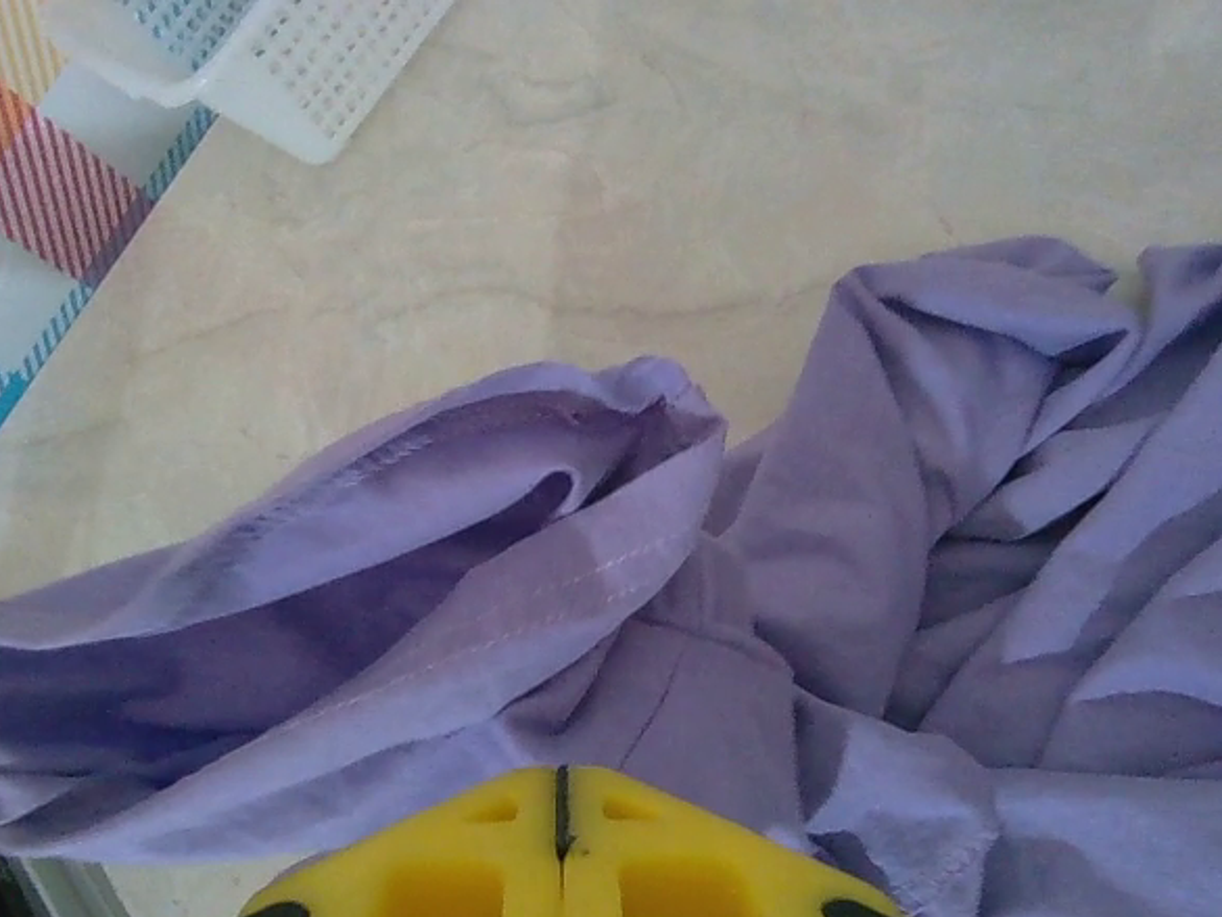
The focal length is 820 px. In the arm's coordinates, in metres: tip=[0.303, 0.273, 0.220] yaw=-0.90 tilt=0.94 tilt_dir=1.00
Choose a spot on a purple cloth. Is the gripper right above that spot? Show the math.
Purple cloth: at (913, 631)
Where the gripper would land: (820, 845)
Gap right in the picture ≈ 0.040 m
Gap up in the picture ≈ 0.058 m
Picture right, in the arm's axes = (cos(yaw), sin(yaw)) = (cos(-0.90), sin(-0.90)) = (0.622, -0.783)
Picture up, in the arm's axes = (-sin(yaw), cos(yaw)) = (0.783, 0.622)
Move = gap right × picture right + gap up × picture up = 0.040 × (0.622, -0.783) + 0.058 × (0.783, 0.622) = (0.070, 0.005) m
Goal = tip + move = (0.303, 0.273) + (0.070, 0.005) = (0.373, 0.278) m
Length of the move = √(0.070² + 0.005²) = 0.070 m
Lined up (within 0.02 m)? 0.070 ≥ 0.02, so no
